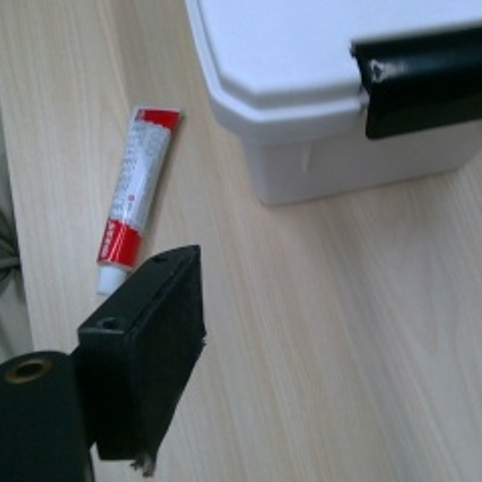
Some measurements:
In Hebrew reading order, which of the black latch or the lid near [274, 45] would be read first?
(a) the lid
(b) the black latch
b
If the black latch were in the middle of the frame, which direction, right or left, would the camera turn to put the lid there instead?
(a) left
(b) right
a
